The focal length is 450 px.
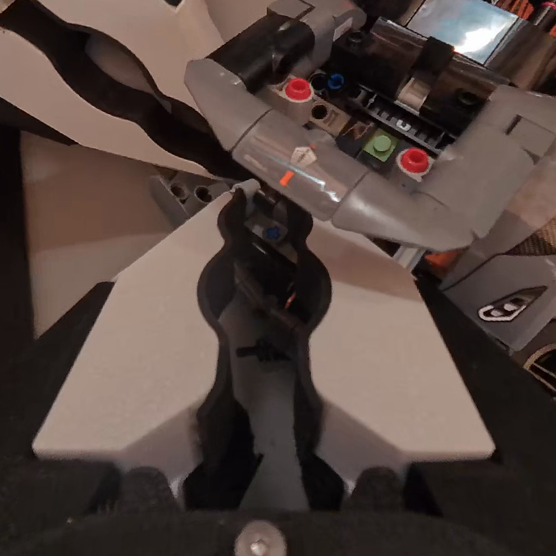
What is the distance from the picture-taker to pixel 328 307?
90 mm

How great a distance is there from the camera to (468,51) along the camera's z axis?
0.114m

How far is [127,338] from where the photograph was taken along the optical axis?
0.267ft

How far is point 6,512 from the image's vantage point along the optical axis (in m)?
0.058

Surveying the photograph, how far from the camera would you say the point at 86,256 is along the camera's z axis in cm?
18.7

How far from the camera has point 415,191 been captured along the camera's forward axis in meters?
0.088

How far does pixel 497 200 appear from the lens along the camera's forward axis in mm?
88

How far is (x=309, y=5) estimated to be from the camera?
108mm
